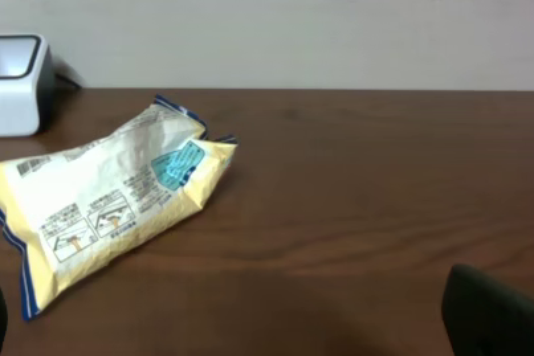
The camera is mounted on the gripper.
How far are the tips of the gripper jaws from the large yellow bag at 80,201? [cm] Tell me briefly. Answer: 24.4 centimetres away.
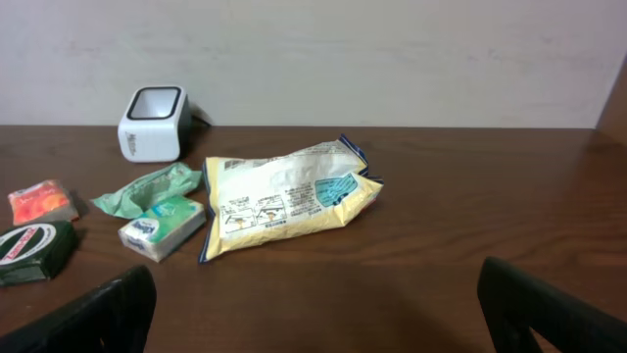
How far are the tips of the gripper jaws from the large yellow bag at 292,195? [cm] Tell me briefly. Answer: 23.8 centimetres away.
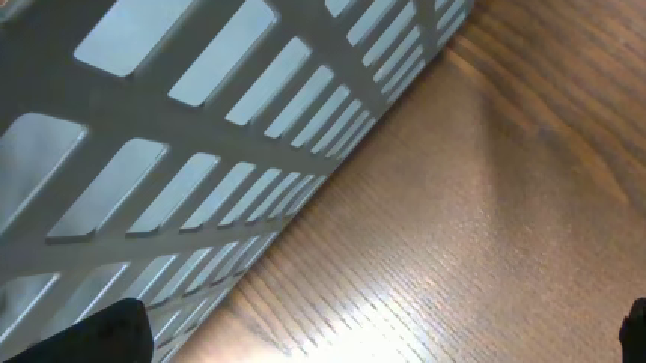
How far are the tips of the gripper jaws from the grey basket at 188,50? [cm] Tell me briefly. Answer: 6.3 centimetres away.
